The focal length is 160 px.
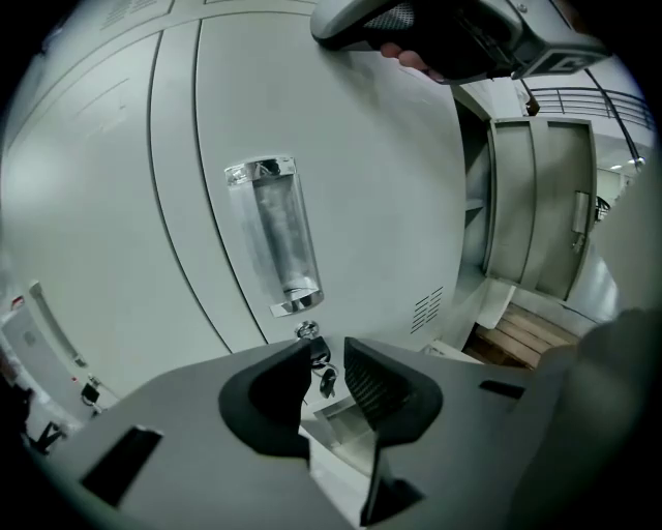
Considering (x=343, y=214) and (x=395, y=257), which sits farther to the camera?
(x=395, y=257)

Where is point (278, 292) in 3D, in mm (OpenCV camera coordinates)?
(-40, 23, 115)

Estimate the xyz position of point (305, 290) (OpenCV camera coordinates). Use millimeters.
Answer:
(-20, 22, 123)

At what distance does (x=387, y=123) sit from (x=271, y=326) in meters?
0.203

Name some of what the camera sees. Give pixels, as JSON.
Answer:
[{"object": "key", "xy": [313, 350]}]

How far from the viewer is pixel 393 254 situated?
15.0 centimetres

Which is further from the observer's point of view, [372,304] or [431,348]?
[431,348]

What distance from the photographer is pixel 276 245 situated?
10.4 centimetres

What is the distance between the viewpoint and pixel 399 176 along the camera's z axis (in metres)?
0.127

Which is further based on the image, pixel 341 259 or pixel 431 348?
pixel 431 348

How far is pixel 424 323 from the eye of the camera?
229 millimetres

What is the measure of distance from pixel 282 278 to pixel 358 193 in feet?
0.289

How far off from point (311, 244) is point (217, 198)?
0.232 feet

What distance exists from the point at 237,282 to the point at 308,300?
57 mm

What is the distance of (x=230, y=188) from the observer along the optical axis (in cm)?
8.2

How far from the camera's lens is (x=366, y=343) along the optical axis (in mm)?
92

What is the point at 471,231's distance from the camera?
0.393 m

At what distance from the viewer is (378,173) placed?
118mm
